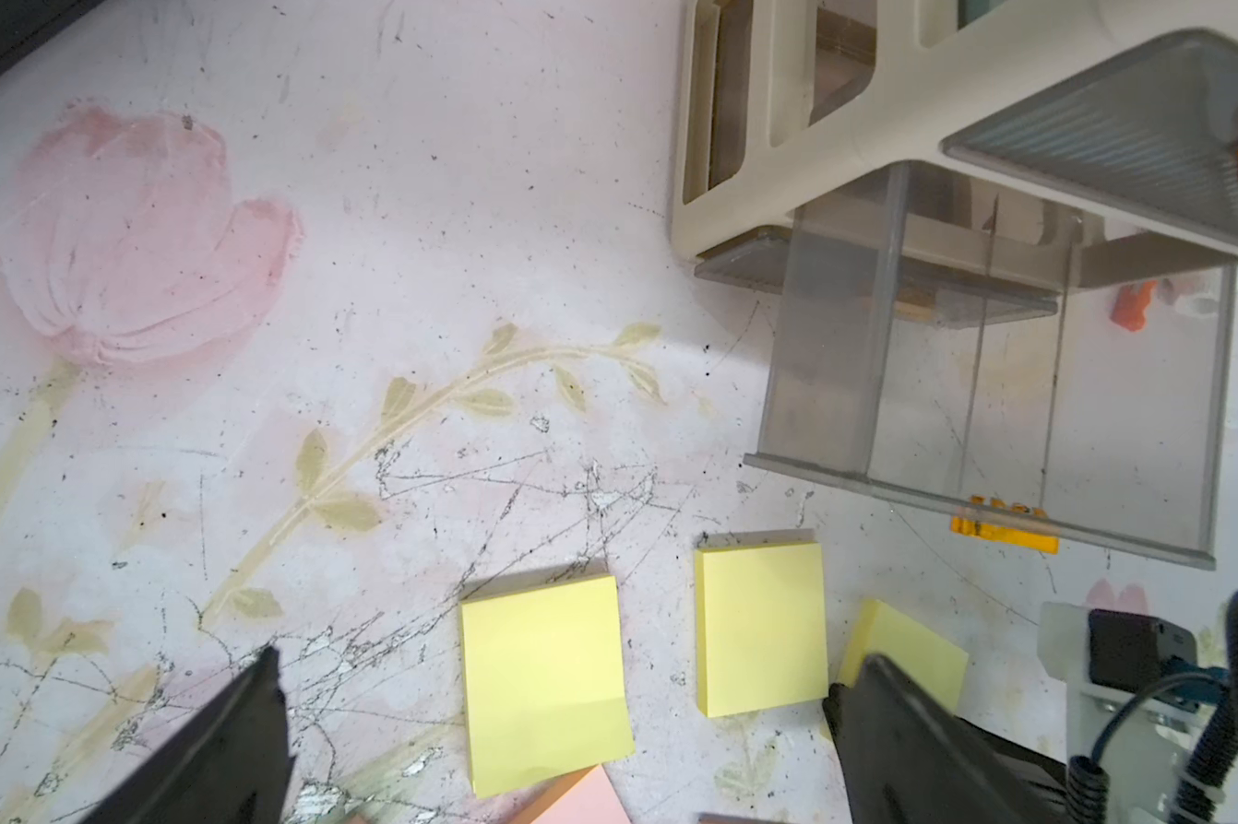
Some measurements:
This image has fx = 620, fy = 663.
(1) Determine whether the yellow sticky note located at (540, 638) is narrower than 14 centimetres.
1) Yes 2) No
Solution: 1
